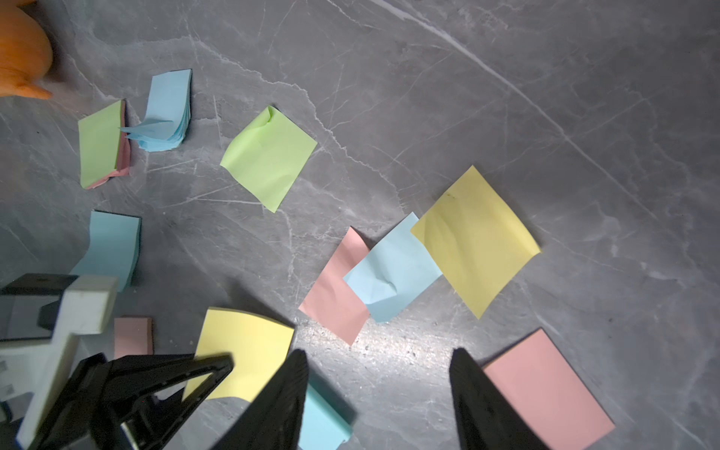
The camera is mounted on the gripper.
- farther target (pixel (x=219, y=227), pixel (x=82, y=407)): pixel (x=219, y=227)
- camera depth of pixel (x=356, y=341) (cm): 22
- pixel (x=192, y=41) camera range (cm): 26
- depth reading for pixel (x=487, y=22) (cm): 19
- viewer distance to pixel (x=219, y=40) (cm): 25
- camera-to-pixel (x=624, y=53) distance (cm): 17
